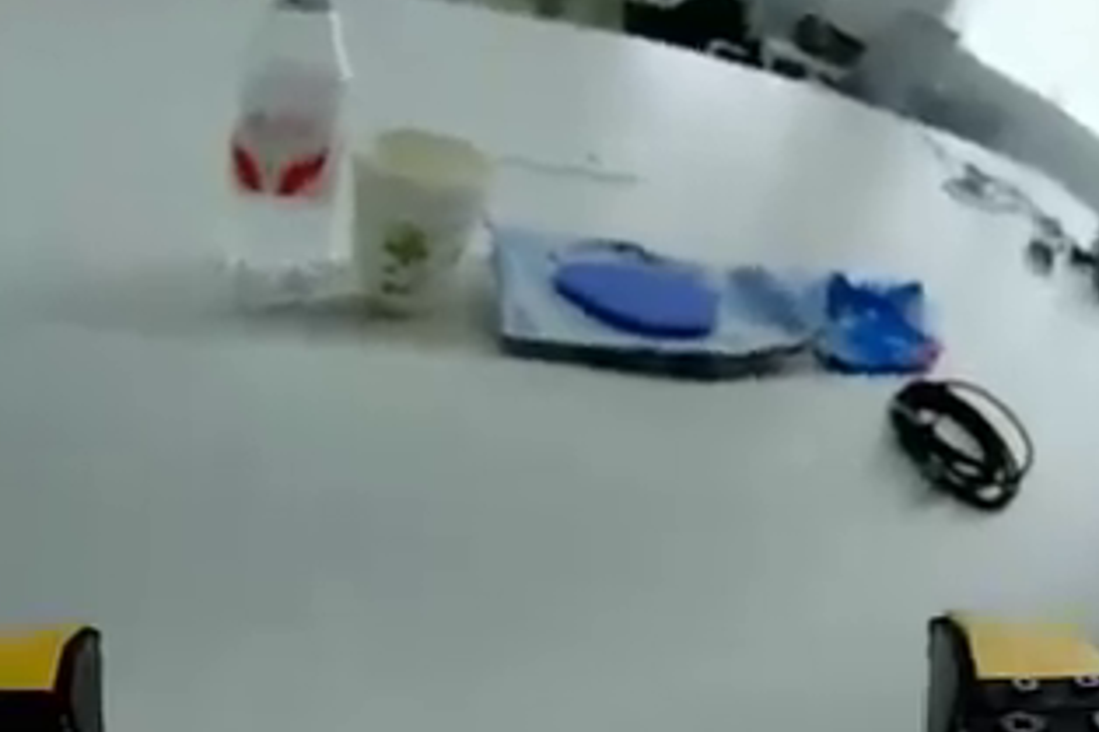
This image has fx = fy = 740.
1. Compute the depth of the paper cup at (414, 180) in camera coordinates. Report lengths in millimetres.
342 mm or so.
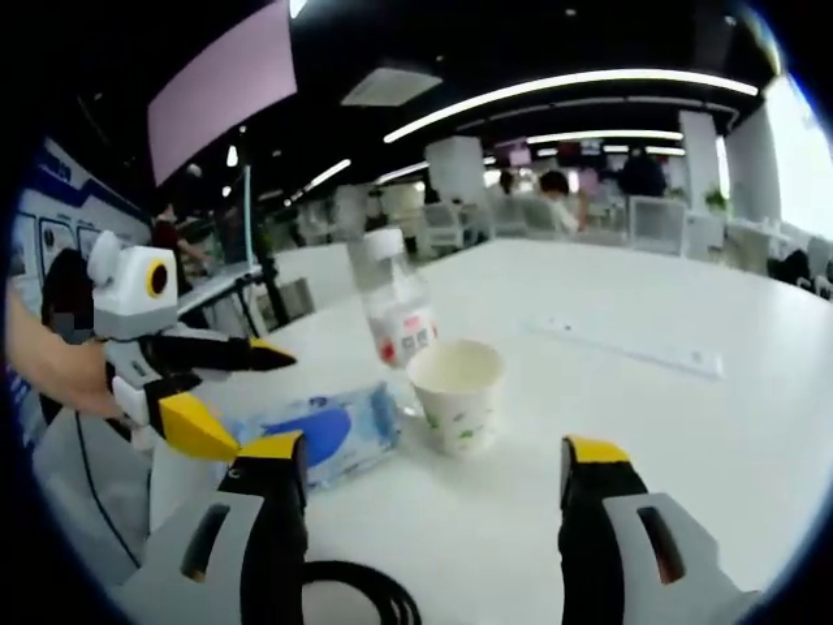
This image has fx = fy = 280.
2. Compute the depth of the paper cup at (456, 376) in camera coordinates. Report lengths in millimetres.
202 mm or so.
